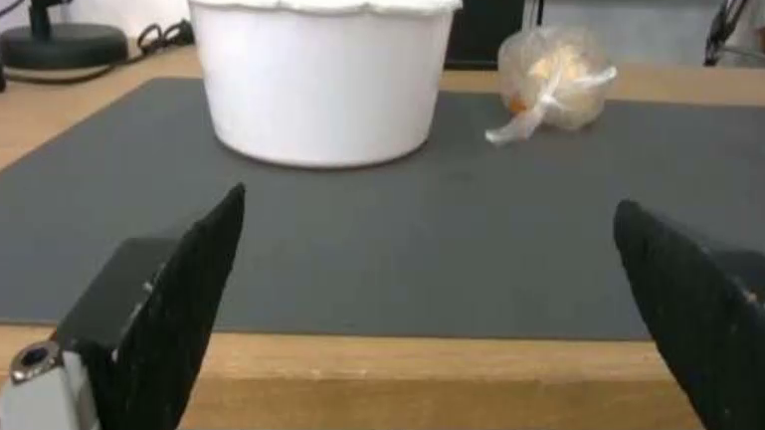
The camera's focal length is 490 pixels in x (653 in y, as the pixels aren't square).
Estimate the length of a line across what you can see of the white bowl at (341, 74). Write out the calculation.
Physical size ≈ 18.4 cm
Edges: (203, 74), (438, 75)
Size in pixels = sqrt((438 - 203)^2 + (75 - 74)^2) = 235 px
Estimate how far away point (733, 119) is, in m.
0.547
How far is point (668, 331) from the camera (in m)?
0.108
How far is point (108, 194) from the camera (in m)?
0.325
